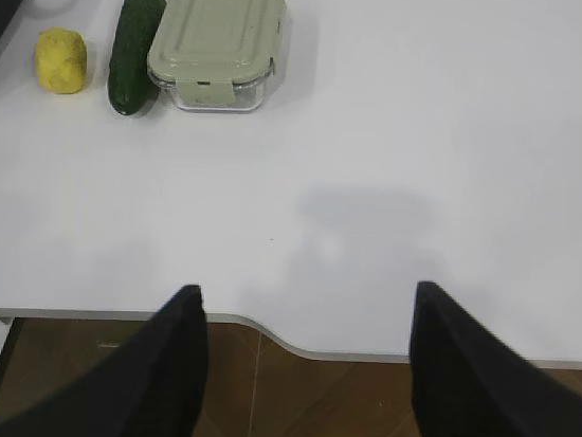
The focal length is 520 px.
(1) Check: the surface at 290,140 nearer than 0.7 m to camera?
Solution: Yes.
(2) Looking at this photo, what's the depth of the surface at 321,297, in meters? Leave out the unit.
Solution: 0.361
(3) Find the depth of the surface at 221,214. Use meters. Leave out the unit.
Solution: 0.403
(4) Which lies at a shorter distance from the camera: the surface at 482,356 or the surface at 120,64?
Solution: surface at 482,356
(5) Say the depth of the surface at 248,123. Use meters. Leave out the unit.
Solution: 0.452
(6) What's the depth of the surface at 157,418 in this frame, in meters? Leave out the unit.
Solution: 0.089
